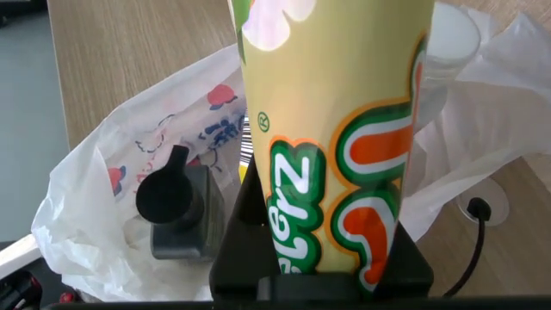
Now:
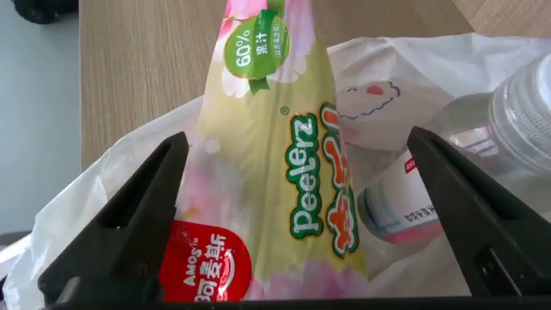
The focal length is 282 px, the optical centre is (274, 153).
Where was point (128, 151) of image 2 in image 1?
[121, 120]
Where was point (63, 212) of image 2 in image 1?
[71, 171]
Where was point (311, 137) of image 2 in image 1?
moved
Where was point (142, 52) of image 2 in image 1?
[116, 43]
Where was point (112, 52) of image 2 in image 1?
[87, 44]
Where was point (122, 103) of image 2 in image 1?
[103, 90]
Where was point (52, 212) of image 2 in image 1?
[62, 171]
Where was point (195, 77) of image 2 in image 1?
[170, 62]
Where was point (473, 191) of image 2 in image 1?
on the gripper
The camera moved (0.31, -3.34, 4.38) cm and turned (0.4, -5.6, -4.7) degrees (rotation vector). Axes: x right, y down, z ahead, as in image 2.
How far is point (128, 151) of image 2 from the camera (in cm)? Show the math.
Match in image 1: (121, 120)
Lens distortion: small
Without the rotation = (121, 120) rotated by (-0.4, 5.6, 4.7) degrees = (158, 113)
Shift in y = 113 - 151 = -38 px
Pixels from centre = 113 - 153 = -40 px
Depth = (focal length * move down - pixels from centre * move ahead) / shift = (282 * (-3.34) - (-40) * 4.38) / (-38) = (-941.88 - (-175.2)) / (-38) = -766.68 / (-38) = 20.2 cm
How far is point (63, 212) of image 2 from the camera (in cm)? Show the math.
Match in image 1: (71, 171)
Lens distortion: small
Without the rotation = (71, 171) rotated by (-0.4, 5.6, 4.7) degrees = (109, 157)
Shift in y = 157 - 212 = -55 px
Pixels from centre = 157 - 153 = 4 px
Depth = (focal length * move down - pixels from centre * move ahead) / shift = (282 * (-3.34) - 4 * 4.38) / (-55) = (-941.88 - 17.52) / (-55) = -959.4 / (-55) = 17.4 cm
